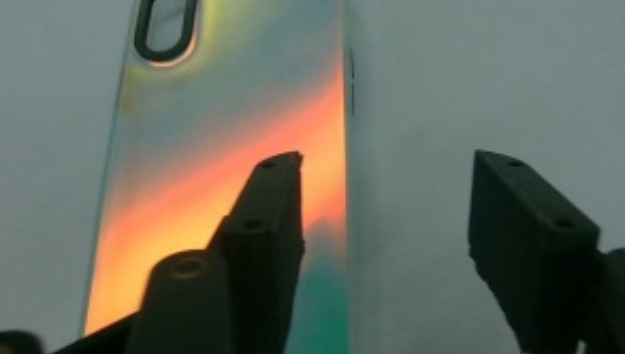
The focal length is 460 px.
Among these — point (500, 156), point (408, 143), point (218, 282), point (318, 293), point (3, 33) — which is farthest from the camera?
point (3, 33)

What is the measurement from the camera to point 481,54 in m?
0.152

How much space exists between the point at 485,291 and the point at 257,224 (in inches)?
3.24

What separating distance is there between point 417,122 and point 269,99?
1.86 inches

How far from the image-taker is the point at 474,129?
0.144 meters

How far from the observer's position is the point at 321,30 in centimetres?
15.0

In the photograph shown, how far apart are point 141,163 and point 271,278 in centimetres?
8.5

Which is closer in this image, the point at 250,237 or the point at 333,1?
the point at 250,237

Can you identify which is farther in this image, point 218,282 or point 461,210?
point 461,210

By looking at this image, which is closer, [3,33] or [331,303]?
[331,303]

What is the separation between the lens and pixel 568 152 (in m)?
0.139

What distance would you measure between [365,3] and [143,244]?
0.108m

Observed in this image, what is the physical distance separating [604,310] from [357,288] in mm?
79

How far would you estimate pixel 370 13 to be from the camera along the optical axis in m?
0.160

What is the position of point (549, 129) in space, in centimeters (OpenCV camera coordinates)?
(7.6, -1.5, 14.2)

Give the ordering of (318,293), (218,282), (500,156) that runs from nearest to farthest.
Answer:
(218,282)
(500,156)
(318,293)

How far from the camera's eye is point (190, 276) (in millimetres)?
68

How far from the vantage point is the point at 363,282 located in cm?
13.3

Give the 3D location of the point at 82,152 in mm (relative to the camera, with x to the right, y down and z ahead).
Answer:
(-73, -8, 153)

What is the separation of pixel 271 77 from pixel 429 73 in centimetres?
5.2

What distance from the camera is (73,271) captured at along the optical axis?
0.142m

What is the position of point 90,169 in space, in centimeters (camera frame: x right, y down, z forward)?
(-6.9, -0.3, 15.1)

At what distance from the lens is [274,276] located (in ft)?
0.245
